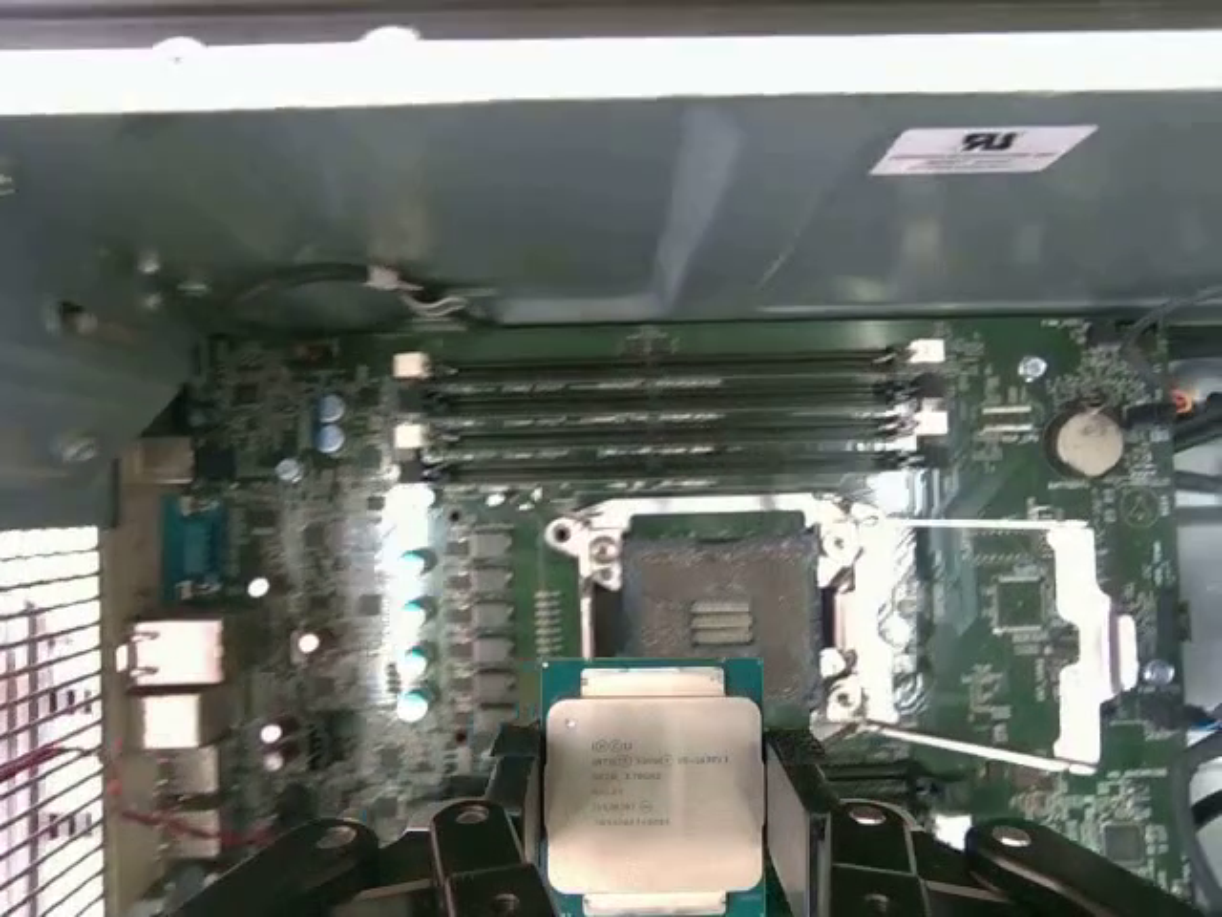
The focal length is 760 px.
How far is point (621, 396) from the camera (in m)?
0.230
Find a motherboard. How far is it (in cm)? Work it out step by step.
Position in the image: (905, 514)
Edges: (162, 573), (1179, 608)
Apparent size = √((1179 − 162)² + (608 − 573)²) = 1018 px
Real size ≈ 30.5 cm
Distance from the camera = focal length × real size ÷ apparent size = 760 × 30.5 ÷ 1018 = 22.8 cm
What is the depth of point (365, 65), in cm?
8.2
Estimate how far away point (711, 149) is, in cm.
12.0
